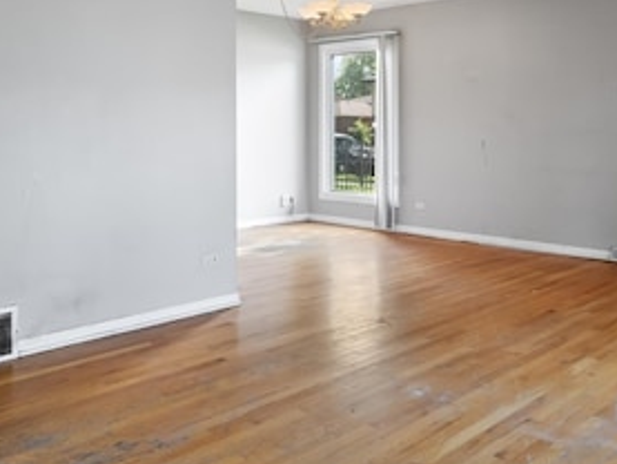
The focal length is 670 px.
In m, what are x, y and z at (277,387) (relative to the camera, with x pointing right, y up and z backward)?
(-0.14, -0.73, -3.39)

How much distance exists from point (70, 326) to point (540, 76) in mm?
5051

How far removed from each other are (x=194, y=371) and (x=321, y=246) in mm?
3753

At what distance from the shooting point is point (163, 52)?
4.34 metres

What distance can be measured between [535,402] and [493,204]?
4.41 m

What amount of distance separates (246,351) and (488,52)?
470 centimetres

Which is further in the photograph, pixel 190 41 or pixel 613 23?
pixel 613 23

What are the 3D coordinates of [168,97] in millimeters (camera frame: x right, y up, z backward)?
(-917, 903, -4402)

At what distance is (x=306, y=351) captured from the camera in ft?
12.8

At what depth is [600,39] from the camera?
614cm

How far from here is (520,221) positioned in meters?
7.05

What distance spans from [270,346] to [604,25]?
4556 mm

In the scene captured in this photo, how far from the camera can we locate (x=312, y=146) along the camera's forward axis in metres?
9.09

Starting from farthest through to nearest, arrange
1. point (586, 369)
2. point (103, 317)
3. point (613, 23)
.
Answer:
point (613, 23), point (103, 317), point (586, 369)

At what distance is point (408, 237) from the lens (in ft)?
25.8

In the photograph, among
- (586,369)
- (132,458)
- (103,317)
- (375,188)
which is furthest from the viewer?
(375,188)

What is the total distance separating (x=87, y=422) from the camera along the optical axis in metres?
3.06

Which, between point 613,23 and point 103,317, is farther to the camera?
point 613,23

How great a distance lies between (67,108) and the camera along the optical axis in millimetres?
3962

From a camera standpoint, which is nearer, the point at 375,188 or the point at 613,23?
the point at 613,23

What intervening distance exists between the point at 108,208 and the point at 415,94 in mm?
4685

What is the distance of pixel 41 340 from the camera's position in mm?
4024

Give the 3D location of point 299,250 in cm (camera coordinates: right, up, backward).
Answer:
(-7, -17, -703)
